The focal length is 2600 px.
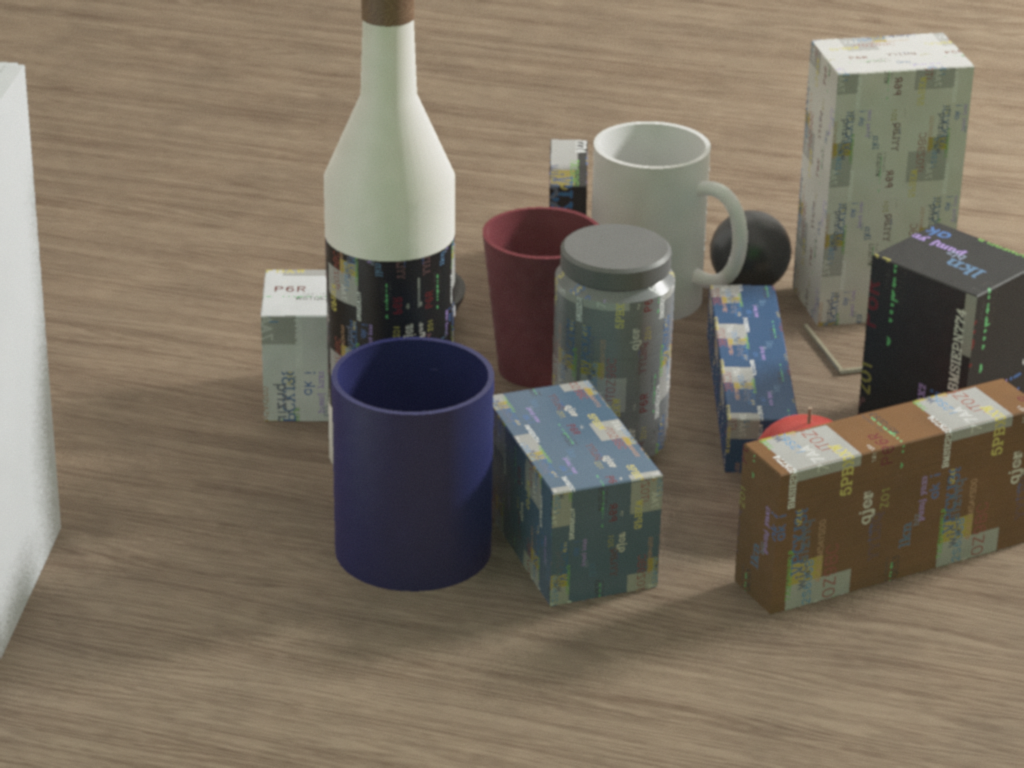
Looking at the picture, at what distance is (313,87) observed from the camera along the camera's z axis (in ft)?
6.931

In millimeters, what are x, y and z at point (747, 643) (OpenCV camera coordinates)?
(129, 142, 1425)

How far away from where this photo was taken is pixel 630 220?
5.655 feet

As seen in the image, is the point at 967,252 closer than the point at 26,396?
No

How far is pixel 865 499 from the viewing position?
1443mm

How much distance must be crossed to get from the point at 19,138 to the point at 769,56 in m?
0.951

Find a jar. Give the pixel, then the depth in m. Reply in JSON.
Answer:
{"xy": [617, 324], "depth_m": 1.533}

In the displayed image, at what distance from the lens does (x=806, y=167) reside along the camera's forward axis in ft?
5.746

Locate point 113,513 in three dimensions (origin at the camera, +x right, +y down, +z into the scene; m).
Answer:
(-0.235, 0.076, 1.533)

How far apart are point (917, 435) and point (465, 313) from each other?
0.418 meters

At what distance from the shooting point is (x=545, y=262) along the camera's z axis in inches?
63.70

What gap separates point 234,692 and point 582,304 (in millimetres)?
323

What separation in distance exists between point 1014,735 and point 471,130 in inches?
33.00

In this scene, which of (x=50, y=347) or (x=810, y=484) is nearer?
(x=810, y=484)

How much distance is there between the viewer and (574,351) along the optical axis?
1.552 m

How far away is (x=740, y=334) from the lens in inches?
65.42

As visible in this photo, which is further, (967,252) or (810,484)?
(967,252)

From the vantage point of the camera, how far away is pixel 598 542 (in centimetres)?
144.3
